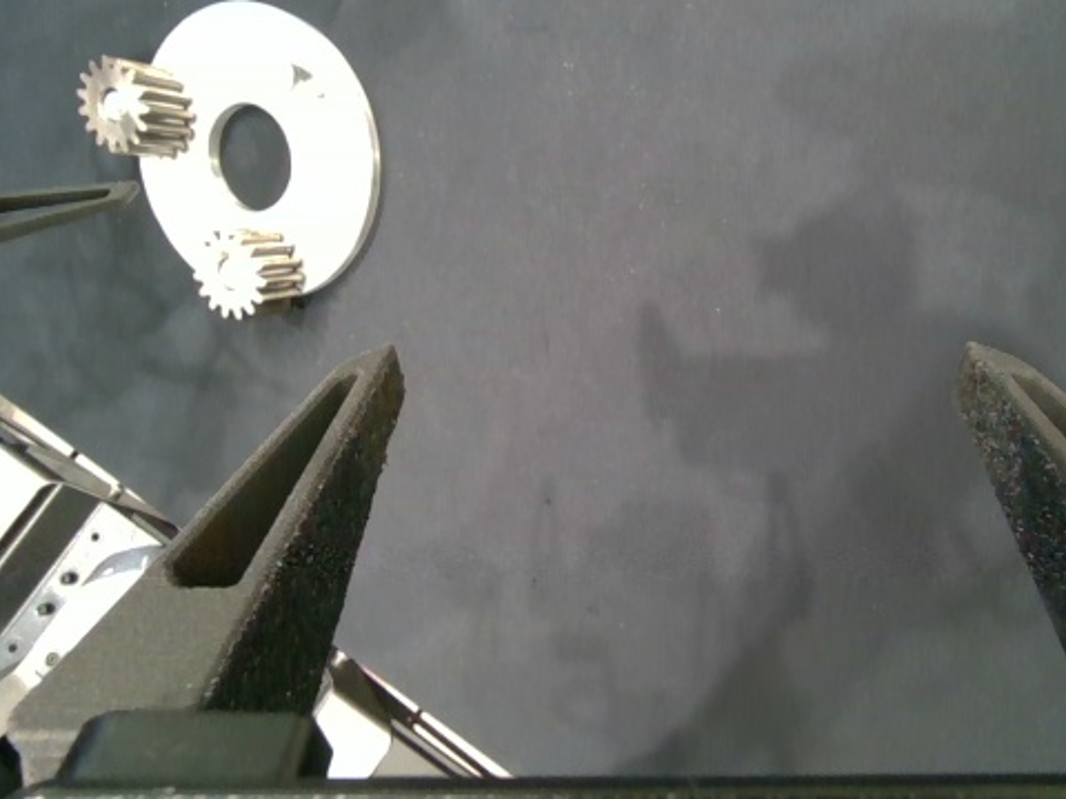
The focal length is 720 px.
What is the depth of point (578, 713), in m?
0.379
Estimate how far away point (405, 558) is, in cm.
38.9
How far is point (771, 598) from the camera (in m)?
0.332
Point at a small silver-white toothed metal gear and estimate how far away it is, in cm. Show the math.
Pixel: (136, 109)
Endpoints: (129, 153), (142, 65)
Size in the image = √((142 − 129)² + (153 − 65)²) = 89 px
Physical size ≈ 4.0 cm
Distance from the camera = focal length × physical size / size in the image = 720 × 4.0 / 89 = 32.4 cm
